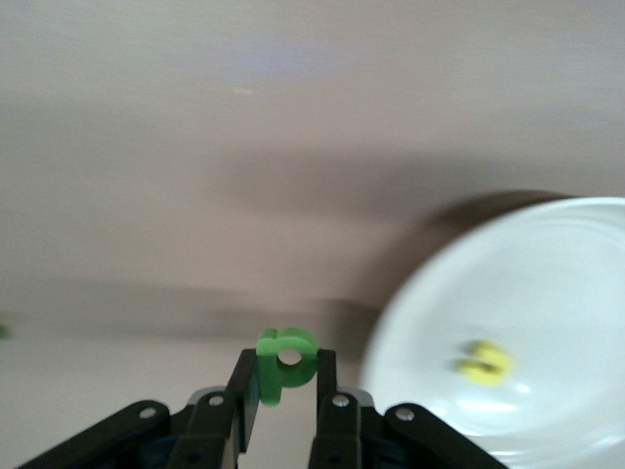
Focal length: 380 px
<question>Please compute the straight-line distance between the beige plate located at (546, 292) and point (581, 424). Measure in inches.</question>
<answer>4.0 in.</answer>
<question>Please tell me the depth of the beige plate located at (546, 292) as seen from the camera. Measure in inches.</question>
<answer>8.0 in.</answer>
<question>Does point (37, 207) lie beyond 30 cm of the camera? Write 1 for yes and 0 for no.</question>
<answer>0</answer>
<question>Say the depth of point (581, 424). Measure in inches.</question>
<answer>9.2 in.</answer>
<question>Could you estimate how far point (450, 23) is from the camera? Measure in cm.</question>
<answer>16.0 cm.</answer>
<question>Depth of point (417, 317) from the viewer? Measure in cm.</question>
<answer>19.9 cm.</answer>
